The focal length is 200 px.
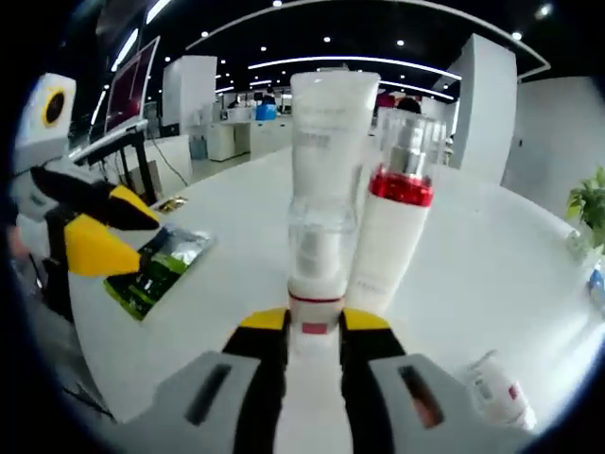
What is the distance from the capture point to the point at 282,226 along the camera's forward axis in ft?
0.943

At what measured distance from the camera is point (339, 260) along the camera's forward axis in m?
0.084

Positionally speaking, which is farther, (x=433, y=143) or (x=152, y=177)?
(x=152, y=177)

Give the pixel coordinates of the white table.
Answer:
[492, 274]

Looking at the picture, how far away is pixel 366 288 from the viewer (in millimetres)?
134

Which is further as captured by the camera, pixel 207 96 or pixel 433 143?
pixel 207 96

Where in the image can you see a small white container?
[496,390]

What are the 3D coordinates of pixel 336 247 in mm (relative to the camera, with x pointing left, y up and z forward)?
(-9, -10, 80)

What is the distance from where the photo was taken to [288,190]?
400 mm

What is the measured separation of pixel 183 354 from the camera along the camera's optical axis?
0.113 m

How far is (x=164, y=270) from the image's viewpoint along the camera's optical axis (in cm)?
18.7

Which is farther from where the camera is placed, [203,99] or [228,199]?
[203,99]

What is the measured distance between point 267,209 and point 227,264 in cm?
13.8

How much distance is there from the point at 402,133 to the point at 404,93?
6.088m

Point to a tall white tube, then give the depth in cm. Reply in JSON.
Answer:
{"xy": [327, 123], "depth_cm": 10.8}

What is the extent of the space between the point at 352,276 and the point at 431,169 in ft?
0.307

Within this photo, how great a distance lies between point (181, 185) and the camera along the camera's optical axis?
1677 millimetres

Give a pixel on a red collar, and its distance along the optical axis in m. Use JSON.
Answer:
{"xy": [401, 188], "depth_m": 0.096}

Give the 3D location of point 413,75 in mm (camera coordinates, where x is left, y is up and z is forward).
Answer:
(-2705, 3970, 3728)

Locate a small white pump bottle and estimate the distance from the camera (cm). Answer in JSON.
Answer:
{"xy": [319, 255], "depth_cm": 8.1}

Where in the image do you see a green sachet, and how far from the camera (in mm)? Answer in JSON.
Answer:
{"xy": [156, 270], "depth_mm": 184}

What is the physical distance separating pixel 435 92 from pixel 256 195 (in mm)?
6146

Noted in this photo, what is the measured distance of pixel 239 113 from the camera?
9.355ft
